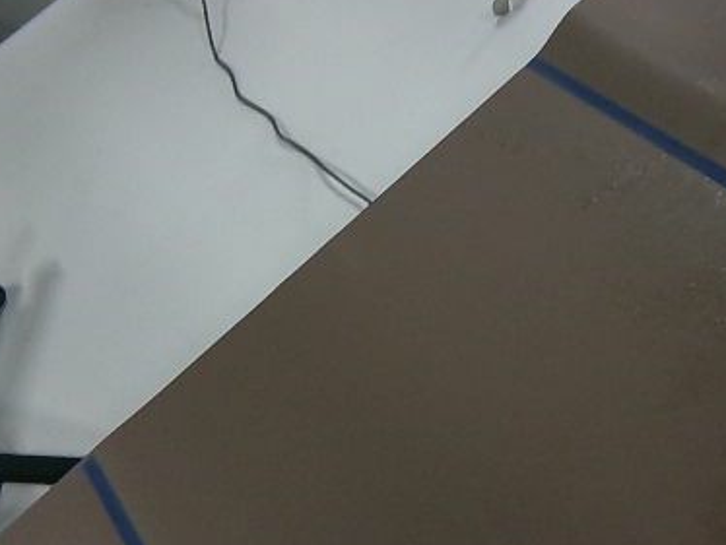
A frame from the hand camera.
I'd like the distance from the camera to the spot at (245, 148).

Roughly 77.5 cm

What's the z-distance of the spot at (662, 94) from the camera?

Roughly 52.9 cm

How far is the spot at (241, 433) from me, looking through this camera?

Roughly 54.1 cm

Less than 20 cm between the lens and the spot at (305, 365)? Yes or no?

No

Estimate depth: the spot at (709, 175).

Roughly 49.5 cm

